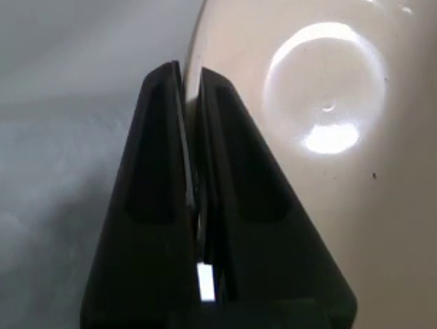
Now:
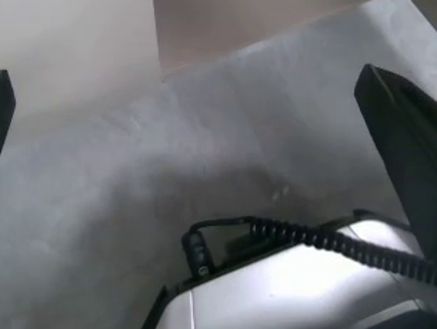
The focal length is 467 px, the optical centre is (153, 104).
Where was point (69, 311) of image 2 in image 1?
[26, 283]
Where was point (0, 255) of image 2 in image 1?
out of view
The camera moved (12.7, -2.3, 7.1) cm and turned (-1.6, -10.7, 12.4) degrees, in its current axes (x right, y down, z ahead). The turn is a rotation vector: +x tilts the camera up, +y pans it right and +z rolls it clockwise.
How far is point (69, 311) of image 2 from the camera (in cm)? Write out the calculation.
Same point in image 1: (26, 283)
Lens distortion: small
Corrected for the turn = (26, 283) rotated by (1.6, 10.7, -12.4) degrees = (154, 277)
Disparity in x = 154 - 69 = 85 px
Pixels from centre = 154 - 153 = 1 px
Depth = (focal length · move right - pixels from centre · move ahead) / disparity = (467 · 12.7 - 1 · 7.1) / 85 = (5930.9 - 7.1) / 85 = 5923.8 / 85 = 69.7 cm
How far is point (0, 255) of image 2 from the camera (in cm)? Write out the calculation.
Same point in image 1: out of view, so can't triangulate
Estimated depth ≈ 71.2 cm
